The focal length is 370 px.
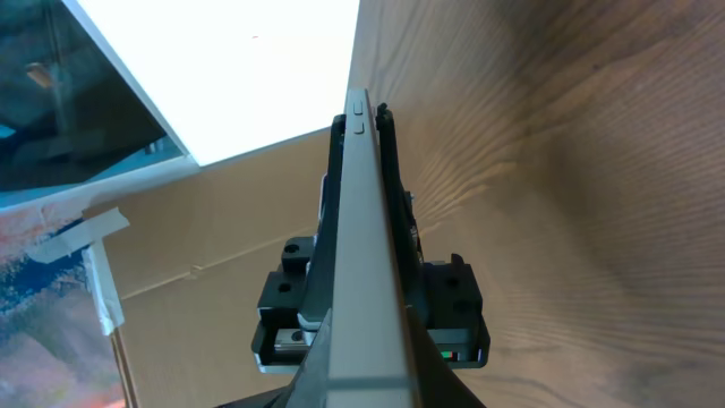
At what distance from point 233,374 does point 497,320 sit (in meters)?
0.505

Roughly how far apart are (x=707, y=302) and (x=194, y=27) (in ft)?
1.915

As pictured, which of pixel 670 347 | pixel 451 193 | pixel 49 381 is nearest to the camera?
pixel 670 347

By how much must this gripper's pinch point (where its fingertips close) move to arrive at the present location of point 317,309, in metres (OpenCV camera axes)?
(-0.014, 0.002, 0.031)

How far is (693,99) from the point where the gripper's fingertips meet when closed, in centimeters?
22.2

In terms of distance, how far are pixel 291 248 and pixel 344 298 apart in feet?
0.389

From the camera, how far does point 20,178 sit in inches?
28.48

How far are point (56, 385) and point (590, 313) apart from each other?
2.821ft

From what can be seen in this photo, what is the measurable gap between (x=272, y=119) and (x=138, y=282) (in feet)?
1.376

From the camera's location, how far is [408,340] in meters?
0.068

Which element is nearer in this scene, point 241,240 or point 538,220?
point 538,220

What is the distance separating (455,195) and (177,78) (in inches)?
17.60

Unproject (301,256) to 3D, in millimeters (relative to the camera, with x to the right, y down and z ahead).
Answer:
(-28, 27, 179)

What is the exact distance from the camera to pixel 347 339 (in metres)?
0.068

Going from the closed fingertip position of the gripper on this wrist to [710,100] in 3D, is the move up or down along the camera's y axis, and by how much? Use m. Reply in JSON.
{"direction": "up", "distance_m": 0.087}

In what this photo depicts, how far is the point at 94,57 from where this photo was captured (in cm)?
53.0

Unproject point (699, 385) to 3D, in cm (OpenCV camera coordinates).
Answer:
(22.9, 12.3, 24.5)

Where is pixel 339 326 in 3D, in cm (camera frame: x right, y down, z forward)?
(-0.4, 2.4, 7.0)

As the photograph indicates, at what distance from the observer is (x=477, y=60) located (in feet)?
1.128

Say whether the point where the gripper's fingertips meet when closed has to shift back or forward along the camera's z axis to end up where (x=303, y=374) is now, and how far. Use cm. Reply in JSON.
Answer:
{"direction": "back", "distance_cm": 2.4}

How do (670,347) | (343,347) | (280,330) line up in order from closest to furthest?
(343,347) → (280,330) → (670,347)

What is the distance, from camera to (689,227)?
8.52 inches

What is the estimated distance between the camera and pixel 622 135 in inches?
9.27

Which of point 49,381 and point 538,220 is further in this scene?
point 49,381

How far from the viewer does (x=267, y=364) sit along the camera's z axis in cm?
14.9

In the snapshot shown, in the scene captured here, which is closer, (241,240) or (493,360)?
(493,360)

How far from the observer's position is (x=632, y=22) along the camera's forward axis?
207 mm
